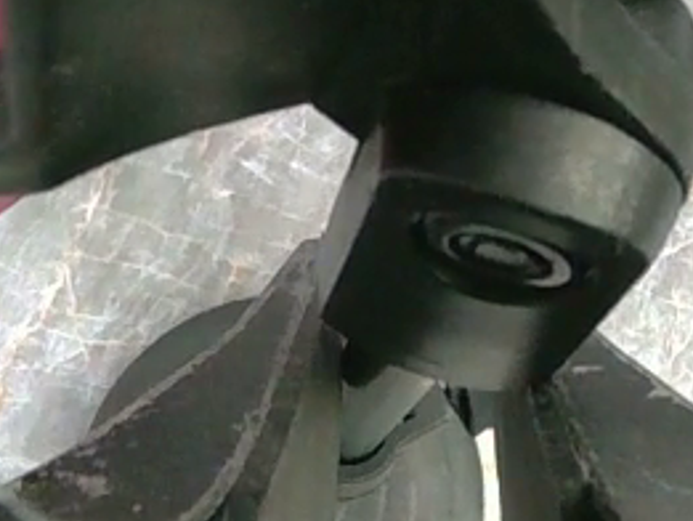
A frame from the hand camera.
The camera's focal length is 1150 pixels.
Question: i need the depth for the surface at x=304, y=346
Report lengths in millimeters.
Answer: 108mm from the camera.

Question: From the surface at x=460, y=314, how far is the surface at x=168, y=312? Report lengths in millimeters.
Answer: It's about 272mm.

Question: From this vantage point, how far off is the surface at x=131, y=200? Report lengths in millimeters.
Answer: Depth: 361mm.

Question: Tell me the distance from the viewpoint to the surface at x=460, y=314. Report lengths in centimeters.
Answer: That's 8.8cm.

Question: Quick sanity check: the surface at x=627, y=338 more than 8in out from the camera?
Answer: yes

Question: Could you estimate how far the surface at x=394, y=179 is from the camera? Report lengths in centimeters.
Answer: Depth: 7.4cm.

